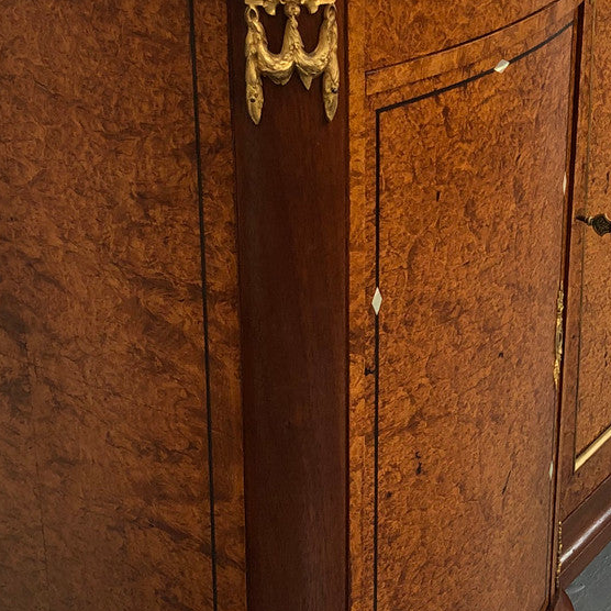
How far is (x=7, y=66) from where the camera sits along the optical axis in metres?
1.35

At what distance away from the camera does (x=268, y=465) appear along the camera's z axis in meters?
1.31

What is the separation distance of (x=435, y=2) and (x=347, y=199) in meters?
0.19

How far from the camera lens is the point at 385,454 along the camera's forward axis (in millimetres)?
1358

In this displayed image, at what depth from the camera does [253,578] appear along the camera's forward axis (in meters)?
1.37

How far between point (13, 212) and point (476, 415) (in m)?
0.50

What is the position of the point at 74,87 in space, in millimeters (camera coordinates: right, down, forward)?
(-208, -198, 1304)

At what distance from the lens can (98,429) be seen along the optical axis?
145 cm

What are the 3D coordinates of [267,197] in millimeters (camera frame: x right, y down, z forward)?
(-31, -91, 1198)

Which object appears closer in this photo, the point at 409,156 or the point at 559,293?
the point at 409,156

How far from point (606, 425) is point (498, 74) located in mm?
837

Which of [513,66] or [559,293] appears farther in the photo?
[559,293]

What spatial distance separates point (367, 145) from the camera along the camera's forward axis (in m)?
1.21

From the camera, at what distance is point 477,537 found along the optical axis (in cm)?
152

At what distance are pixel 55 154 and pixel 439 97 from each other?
0.37 metres

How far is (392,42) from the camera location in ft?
3.91

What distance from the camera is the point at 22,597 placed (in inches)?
63.8

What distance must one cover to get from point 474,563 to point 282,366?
0.40 meters

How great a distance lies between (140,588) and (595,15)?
835mm

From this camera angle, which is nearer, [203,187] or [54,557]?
[203,187]

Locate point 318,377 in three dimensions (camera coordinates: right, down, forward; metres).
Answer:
(0.01, 0.06, 1.27)
